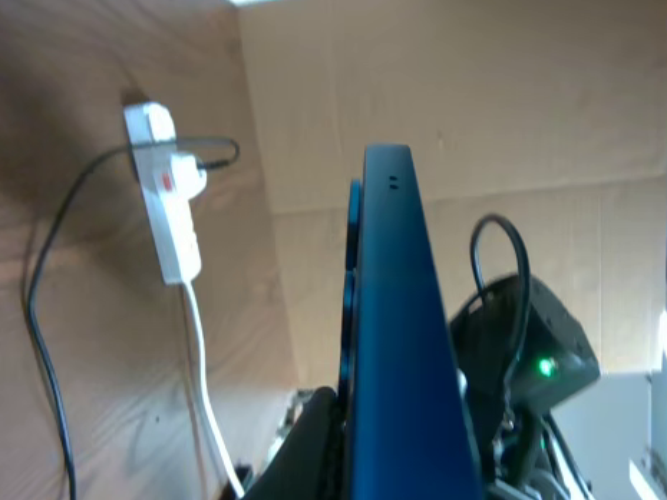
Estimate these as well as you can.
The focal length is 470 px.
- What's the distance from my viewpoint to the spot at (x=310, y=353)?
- 1.047 m.
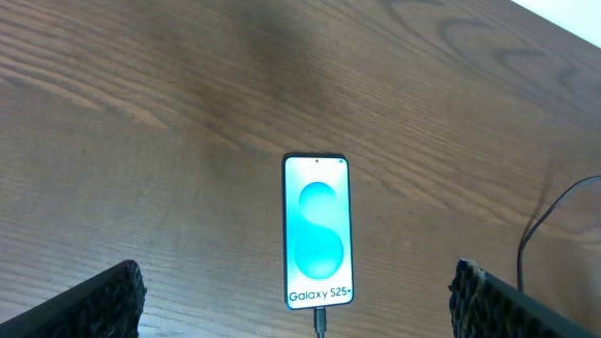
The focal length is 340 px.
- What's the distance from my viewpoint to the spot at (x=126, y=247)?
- 0.305 m.
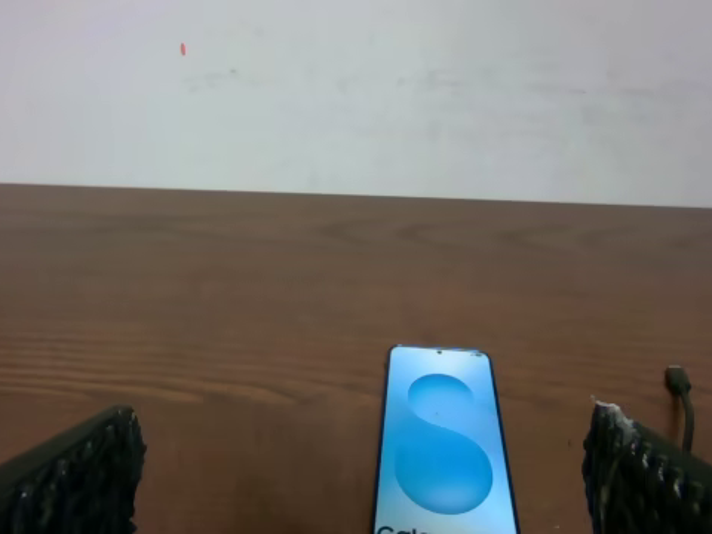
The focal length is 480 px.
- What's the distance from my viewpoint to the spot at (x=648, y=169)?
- 0.593 m.
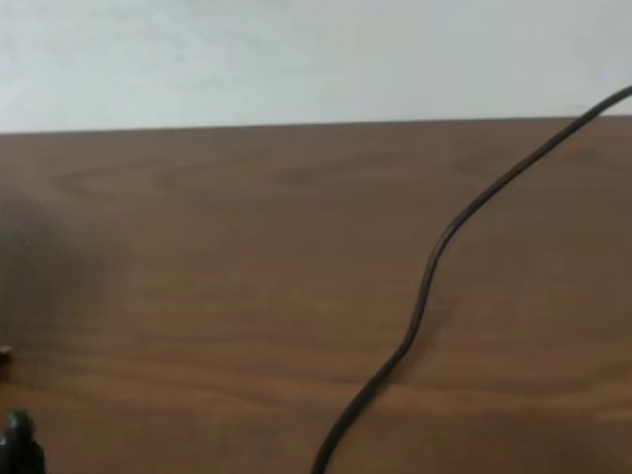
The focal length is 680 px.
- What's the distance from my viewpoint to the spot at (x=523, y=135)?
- 0.562 m.
